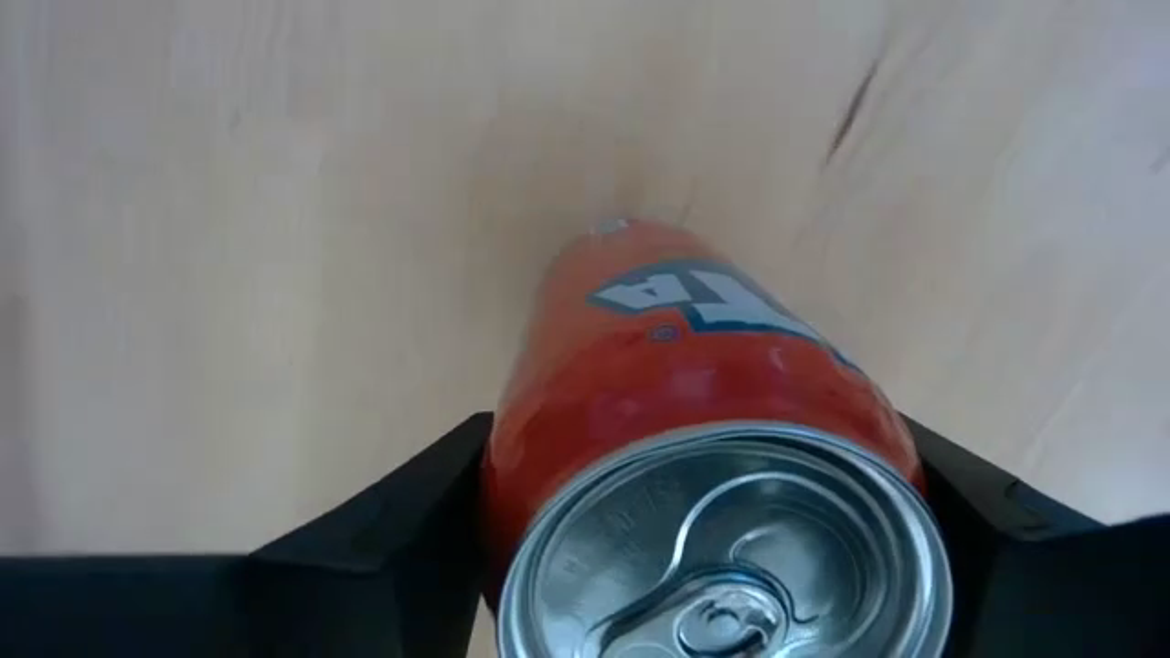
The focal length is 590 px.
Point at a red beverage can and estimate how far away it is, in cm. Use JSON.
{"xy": [708, 521], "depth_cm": 7.1}
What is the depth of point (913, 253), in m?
0.176
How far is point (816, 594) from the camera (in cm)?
7.5
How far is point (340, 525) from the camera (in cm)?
6.5
